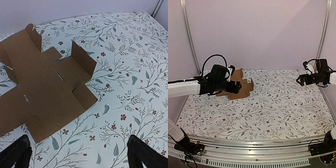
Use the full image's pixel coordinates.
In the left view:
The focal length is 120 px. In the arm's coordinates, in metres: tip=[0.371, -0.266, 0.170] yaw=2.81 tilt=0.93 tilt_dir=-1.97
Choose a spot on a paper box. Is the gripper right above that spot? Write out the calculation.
Paper box: pixel (42, 92)
Going straight down, the gripper lands at: (72, 142)
Offset right in the picture: about -0.076 m
Offset up in the picture: about 0.117 m
Picture right, in the arm's axes = (cos(yaw), sin(yaw)) = (cos(2.81), sin(2.81)) = (-0.946, 0.326)
Picture up, in the arm's axes = (-sin(yaw), cos(yaw)) = (-0.326, -0.946)
Move = offset right * picture right + offset up * picture up = -0.076 * (-0.946, 0.326) + 0.117 * (-0.326, -0.946) = (0.034, -0.135) m
Target = tip + move = (0.371, -0.266) + (0.034, -0.135) = (0.405, -0.401) m
Length of the move = sqrt(0.034^2 + (-0.135)^2) = 0.139 m
Lined up (within 0.02 m)? 0.139 >= 0.02, so no
